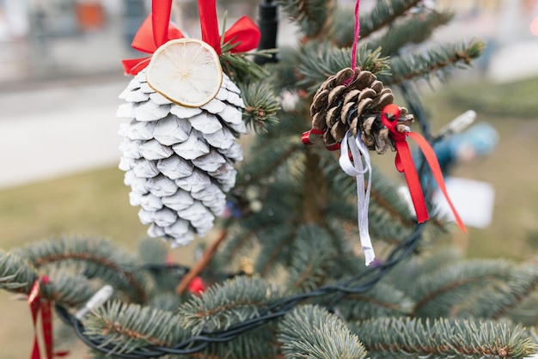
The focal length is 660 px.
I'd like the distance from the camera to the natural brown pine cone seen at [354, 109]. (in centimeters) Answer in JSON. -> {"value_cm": 40.0}
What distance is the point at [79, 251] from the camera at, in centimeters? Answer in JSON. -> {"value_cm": 58.5}
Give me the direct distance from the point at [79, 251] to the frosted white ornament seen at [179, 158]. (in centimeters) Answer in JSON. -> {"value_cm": 19.3}
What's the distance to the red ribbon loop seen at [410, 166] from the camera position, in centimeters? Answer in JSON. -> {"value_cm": 39.2}
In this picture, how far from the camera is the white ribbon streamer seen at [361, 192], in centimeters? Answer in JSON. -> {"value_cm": 40.9}
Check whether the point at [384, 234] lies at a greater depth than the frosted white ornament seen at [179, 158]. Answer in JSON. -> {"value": true}
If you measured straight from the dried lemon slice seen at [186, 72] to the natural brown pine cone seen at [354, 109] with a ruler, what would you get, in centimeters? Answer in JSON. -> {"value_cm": 11.0}
